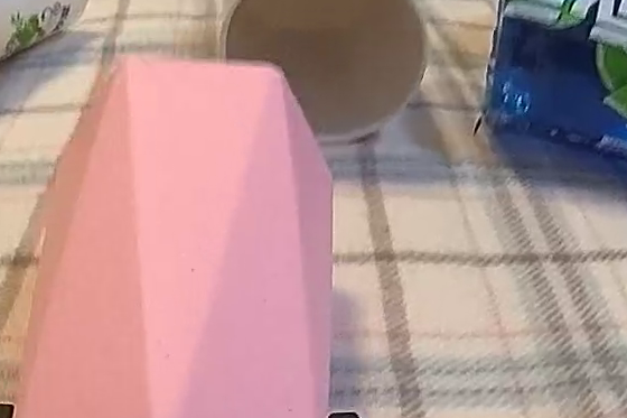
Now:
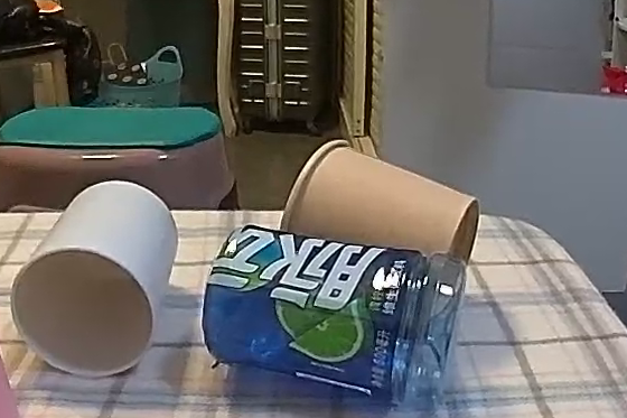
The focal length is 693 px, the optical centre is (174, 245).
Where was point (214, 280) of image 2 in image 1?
[513, 12]
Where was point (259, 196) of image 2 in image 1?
hidden
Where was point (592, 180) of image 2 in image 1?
out of view
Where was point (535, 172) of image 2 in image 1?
out of view
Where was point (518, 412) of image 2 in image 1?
out of view
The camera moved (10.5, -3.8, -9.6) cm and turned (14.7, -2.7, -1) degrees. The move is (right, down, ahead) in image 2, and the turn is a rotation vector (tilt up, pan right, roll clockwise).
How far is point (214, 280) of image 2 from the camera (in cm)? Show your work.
Same point in image 1: (513, 12)
Lens distortion: too large to triangulate
Depth by eye ~ 30.2 cm
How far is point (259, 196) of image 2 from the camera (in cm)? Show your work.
Same point in image 1: hidden, so can't triangulate
Depth by eye ~ 191.5 cm
